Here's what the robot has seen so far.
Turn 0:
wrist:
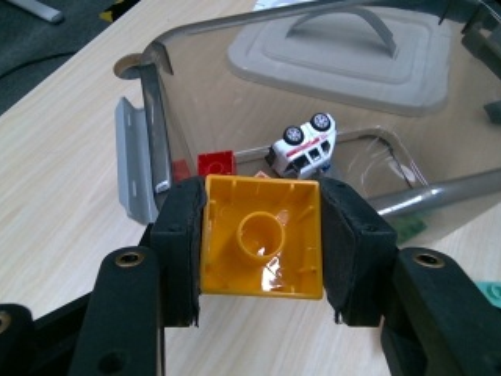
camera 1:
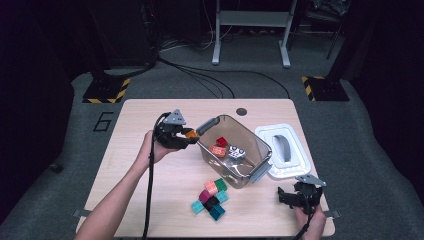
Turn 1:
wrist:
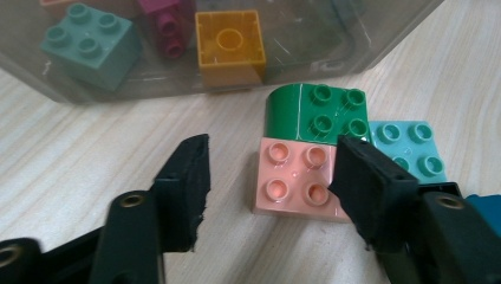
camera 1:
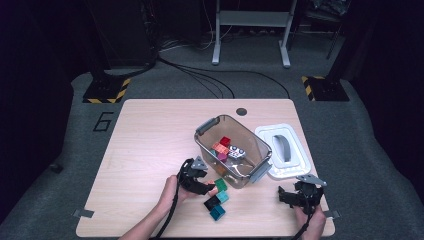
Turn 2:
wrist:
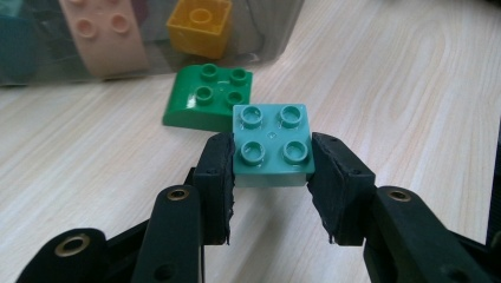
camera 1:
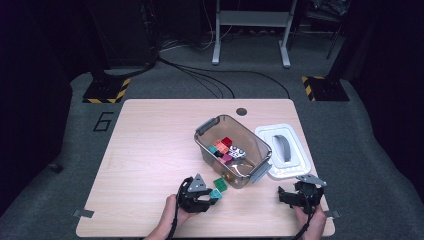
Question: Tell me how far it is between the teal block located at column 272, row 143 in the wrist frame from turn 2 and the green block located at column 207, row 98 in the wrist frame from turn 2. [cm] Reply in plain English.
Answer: Straight-line distance, the teal block located at column 272, row 143 in the wrist frame from turn 2 to the green block located at column 207, row 98 in the wrist frame from turn 2: 5 centimetres.

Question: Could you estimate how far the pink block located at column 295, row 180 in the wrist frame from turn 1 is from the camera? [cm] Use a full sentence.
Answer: Looking through the camera, the pink block located at column 295, row 180 in the wrist frame from turn 1 is about 11 centimetres away.

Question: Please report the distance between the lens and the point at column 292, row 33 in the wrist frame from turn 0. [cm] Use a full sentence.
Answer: The point at column 292, row 33 in the wrist frame from turn 0 appears at a camera distance of 41 centimetres.

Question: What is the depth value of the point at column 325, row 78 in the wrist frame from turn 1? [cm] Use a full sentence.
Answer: The camera sees the point at column 325, row 78 in the wrist frame from turn 1 at a depth of 15 centimetres.

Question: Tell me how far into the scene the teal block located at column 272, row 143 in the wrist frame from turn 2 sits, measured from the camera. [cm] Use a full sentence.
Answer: In camera coordinates, the teal block located at column 272, row 143 in the wrist frame from turn 2 has a depth of 9 centimetres.

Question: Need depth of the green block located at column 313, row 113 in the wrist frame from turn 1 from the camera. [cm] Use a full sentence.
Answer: The distance between the camera and the green block located at column 313, row 113 in the wrist frame from turn 1 comes out to 12 centimetres.

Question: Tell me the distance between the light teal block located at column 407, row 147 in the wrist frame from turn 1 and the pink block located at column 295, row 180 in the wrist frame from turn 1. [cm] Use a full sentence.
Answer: The 3D distance between the light teal block located at column 407, row 147 in the wrist frame from turn 1 and the pink block located at column 295, row 180 in the wrist frame from turn 1 comes to 6 centimetres.

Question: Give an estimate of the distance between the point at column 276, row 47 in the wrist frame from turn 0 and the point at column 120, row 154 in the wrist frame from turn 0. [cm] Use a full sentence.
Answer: The direct distance between the point at column 276, row 47 in the wrist frame from turn 0 and the point at column 120, row 154 in the wrist frame from turn 0 works out to 27 centimetres.

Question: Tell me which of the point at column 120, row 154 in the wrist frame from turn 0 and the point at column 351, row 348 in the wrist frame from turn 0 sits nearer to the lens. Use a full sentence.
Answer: Out of the point at column 120, row 154 in the wrist frame from turn 0 and the point at column 351, row 348 in the wrist frame from turn 0, closest to the camera is the point at column 120, row 154 in the wrist frame from turn 0.

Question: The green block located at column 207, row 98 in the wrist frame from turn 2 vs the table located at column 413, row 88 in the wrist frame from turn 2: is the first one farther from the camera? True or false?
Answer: false

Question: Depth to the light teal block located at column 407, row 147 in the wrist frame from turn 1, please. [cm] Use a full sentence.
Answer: The distance between the lens and the light teal block located at column 407, row 147 in the wrist frame from turn 1 is 12 centimetres.

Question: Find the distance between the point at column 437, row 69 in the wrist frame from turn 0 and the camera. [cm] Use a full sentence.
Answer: As far as I can tell, the point at column 437, row 69 in the wrist frame from turn 0 is 38 centimetres from the camera.

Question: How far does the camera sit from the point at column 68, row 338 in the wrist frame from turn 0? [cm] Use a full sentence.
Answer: Relative to the camera, the point at column 68, row 338 in the wrist frame from turn 0 sits at a depth of 6 centimetres.

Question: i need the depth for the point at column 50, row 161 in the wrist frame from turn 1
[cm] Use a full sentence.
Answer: As far as I can tell, the point at column 50, row 161 in the wrist frame from turn 1 is 12 centimetres from the camera.

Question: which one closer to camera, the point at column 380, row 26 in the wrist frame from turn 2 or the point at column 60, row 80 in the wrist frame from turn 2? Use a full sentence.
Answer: Of the point at column 380, row 26 in the wrist frame from turn 2 and the point at column 60, row 80 in the wrist frame from turn 2, the lower depth value goes to the point at column 60, row 80 in the wrist frame from turn 2.

